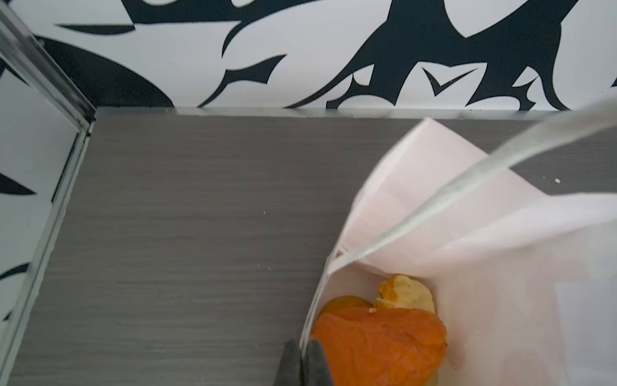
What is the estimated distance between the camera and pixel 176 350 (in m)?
0.319

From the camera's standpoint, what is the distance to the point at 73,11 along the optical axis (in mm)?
351

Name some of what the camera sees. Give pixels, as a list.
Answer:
- fake bread (376, 364)

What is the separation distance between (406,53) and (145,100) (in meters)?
0.426

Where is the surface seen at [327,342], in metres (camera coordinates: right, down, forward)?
(0.010, 0.077, 0.155)

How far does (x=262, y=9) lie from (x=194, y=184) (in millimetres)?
237

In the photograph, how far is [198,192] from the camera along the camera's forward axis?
40.3cm

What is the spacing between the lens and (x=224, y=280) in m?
0.354

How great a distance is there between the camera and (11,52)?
362 mm

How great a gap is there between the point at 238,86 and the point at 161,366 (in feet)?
1.236

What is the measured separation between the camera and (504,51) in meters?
0.420

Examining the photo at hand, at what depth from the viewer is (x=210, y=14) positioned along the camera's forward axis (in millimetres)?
361

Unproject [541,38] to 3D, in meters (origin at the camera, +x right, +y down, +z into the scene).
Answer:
(0.322, -0.201, 0.405)

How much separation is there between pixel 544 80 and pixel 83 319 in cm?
72.7

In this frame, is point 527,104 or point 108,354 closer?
point 108,354

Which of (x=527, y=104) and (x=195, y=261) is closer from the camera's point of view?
(x=195, y=261)

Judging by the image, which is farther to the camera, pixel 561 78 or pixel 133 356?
pixel 561 78

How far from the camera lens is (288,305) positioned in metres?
0.345
